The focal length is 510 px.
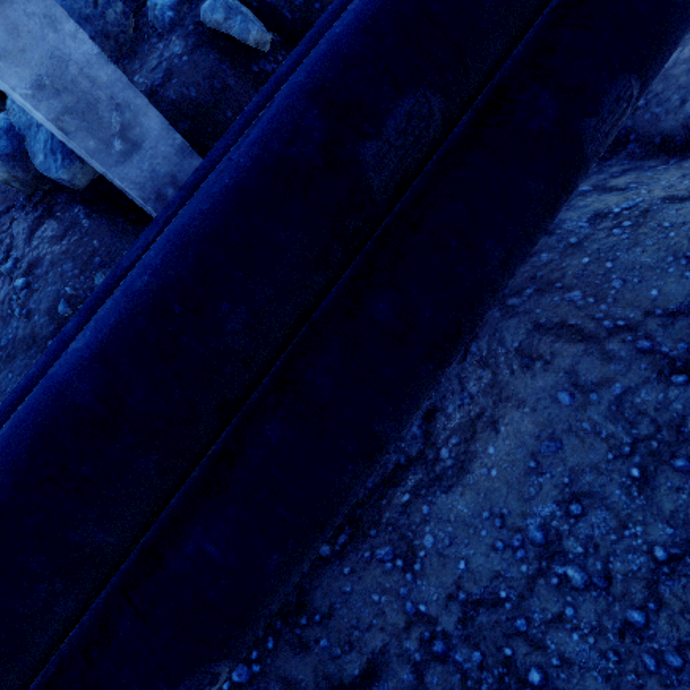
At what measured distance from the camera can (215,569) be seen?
204cm

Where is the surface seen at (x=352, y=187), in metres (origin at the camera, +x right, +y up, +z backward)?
(0.03, 0.61, -1.92)

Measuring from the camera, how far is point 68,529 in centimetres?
175

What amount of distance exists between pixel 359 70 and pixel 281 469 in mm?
1601

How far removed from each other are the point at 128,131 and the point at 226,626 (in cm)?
341

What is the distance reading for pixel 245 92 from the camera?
5.27 metres

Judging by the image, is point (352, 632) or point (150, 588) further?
point (352, 632)

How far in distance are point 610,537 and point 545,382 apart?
83 cm

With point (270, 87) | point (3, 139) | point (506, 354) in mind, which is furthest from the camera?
point (3, 139)

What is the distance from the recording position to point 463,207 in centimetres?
222

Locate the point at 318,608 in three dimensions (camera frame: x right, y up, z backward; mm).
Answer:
(-149, -1452, -2836)

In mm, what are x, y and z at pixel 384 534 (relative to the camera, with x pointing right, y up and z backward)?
(225, -1081, -2931)

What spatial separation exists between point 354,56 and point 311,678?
116 inches

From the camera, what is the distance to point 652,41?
7.81 feet

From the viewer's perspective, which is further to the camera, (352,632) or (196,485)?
(352,632)

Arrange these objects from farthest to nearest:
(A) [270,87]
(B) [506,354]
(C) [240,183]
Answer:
(A) [270,87] → (B) [506,354] → (C) [240,183]

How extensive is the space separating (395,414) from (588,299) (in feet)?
5.51

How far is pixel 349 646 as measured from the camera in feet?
8.90

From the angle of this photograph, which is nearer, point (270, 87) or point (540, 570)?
point (540, 570)

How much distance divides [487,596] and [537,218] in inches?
73.6

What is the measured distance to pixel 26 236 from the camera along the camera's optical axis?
5.00m

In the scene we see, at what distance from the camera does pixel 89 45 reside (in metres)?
3.33

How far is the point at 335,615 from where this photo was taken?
2.80 metres
